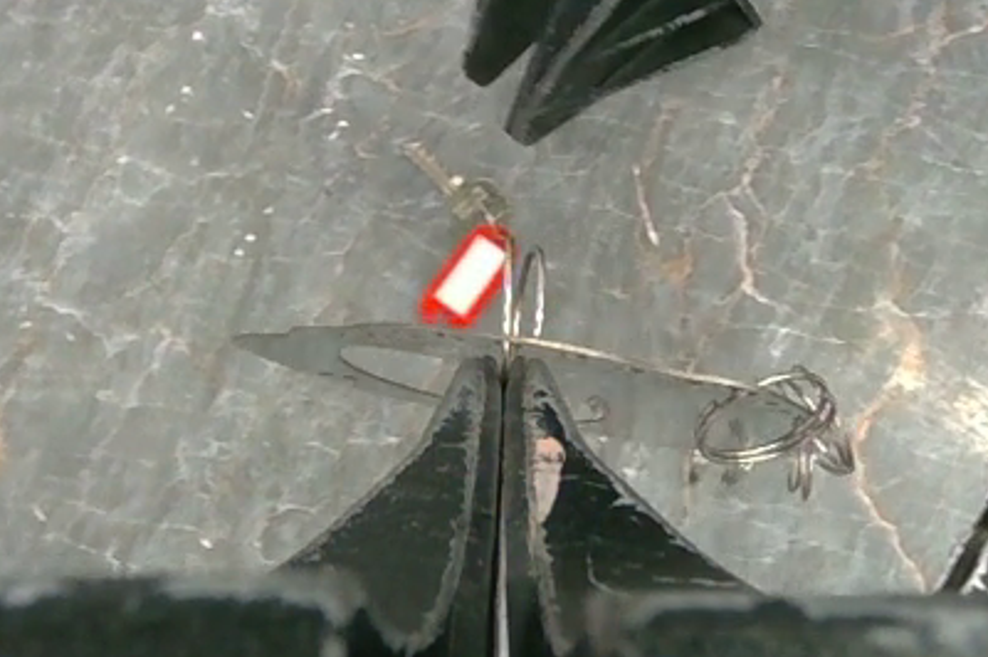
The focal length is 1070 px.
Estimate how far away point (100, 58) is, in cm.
47.6
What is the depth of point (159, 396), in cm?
42.5
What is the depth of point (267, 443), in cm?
41.2
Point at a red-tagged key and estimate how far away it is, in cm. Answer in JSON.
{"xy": [468, 282], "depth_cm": 41.5}
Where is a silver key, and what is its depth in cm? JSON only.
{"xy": [475, 201], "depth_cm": 42.8}
